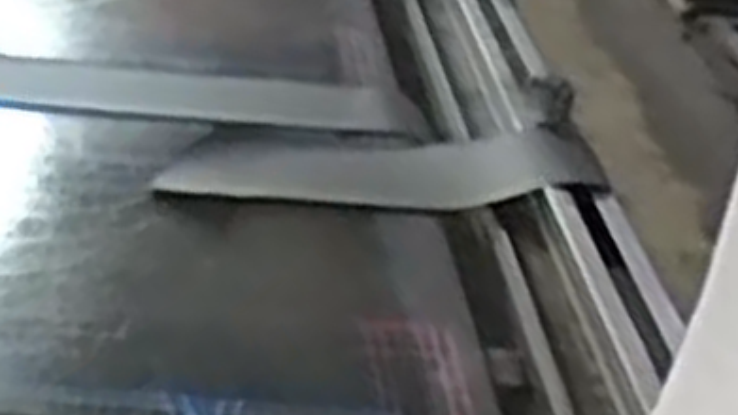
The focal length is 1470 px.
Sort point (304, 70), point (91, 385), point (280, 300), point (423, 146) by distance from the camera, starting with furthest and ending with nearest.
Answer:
point (304, 70) > point (423, 146) > point (280, 300) > point (91, 385)

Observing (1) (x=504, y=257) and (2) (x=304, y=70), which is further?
(2) (x=304, y=70)

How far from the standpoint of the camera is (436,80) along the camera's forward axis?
1393mm

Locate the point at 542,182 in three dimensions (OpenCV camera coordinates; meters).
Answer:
(0.128, -0.019, 1.116)

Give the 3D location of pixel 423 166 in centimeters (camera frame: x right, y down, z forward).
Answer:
(4.2, -3.1, 114.9)

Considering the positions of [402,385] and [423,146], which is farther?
[423,146]

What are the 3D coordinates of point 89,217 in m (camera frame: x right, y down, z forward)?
(-0.196, 0.007, 1.017)

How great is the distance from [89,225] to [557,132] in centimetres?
38.3

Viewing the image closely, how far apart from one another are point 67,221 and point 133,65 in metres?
0.304

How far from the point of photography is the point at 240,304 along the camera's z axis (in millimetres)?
936

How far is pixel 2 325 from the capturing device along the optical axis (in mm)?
879

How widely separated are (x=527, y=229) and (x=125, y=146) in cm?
31.5

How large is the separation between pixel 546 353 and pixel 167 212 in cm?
28.2

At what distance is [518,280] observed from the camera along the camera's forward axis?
104.7cm

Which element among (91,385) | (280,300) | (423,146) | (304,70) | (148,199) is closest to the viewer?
(91,385)

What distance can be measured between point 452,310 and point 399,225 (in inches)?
4.47

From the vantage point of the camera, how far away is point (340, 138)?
1209 mm

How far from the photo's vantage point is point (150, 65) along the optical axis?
4.196 feet

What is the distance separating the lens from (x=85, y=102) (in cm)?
117.0

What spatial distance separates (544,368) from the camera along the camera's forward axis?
0.970 meters

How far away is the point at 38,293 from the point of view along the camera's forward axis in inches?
36.19

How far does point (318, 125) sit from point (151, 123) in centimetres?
14.3

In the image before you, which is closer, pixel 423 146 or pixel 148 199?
pixel 148 199
